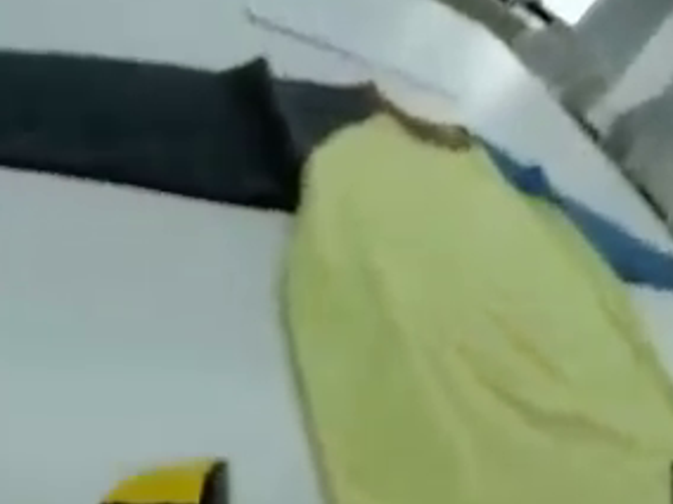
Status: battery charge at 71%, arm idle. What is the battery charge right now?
The battery charge is 71%.
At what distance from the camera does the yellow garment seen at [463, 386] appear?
approx. 9.7 inches
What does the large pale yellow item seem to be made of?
Soft fabric
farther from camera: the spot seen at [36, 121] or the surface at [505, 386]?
the surface at [505, 386]
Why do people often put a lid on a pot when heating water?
A lid keeps the heat in, so the water boils sooner.
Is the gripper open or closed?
Can't tell from this view
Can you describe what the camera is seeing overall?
A garment with a pale yellow body, one dark sleeve and one blue sleeve is spread out on a white surface with a curved edge. Something bright yellow and black pokes in at the bottom of the picture. The image is blurry, and there are grey shapes beyond the edge of the surface.
